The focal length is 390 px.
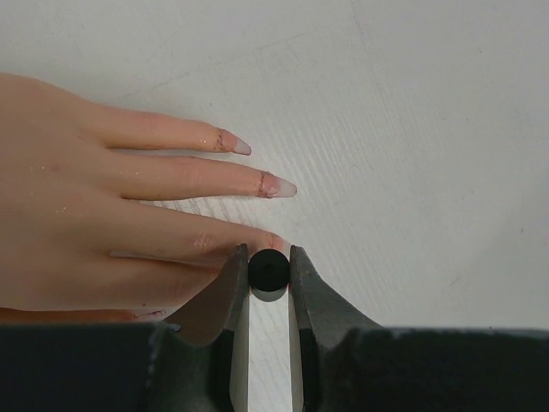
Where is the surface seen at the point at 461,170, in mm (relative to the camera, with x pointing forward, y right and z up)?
(253, 124, 24)

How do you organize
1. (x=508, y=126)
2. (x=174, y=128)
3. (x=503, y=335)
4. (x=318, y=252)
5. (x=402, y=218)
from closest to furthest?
(x=503, y=335)
(x=174, y=128)
(x=318, y=252)
(x=402, y=218)
(x=508, y=126)

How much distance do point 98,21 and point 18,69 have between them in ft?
0.115

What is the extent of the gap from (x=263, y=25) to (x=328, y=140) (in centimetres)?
6.4

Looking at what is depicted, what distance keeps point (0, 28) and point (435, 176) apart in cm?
22.8

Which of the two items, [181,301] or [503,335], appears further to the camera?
[181,301]

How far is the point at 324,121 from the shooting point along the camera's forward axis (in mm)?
200

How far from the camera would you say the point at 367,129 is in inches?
8.42

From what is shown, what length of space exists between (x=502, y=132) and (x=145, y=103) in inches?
9.78

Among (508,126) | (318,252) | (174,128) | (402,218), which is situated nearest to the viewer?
(174,128)

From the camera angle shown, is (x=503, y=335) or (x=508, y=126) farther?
(x=508, y=126)

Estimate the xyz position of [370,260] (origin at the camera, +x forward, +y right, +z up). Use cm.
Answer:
(21.3, 5.3, -3.0)

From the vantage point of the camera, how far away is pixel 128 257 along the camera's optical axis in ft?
0.425

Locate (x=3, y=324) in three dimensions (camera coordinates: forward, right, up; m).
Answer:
(0.117, -0.084, -0.036)

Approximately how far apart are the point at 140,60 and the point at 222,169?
0.185ft

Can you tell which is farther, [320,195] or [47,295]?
[320,195]

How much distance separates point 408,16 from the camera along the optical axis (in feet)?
0.760

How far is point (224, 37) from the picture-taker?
0.174 m

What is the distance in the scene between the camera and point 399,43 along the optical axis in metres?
0.227

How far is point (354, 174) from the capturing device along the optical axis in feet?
0.685

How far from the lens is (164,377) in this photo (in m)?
0.040

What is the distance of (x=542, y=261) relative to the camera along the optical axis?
0.977ft

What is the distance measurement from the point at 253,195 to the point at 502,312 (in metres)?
0.218
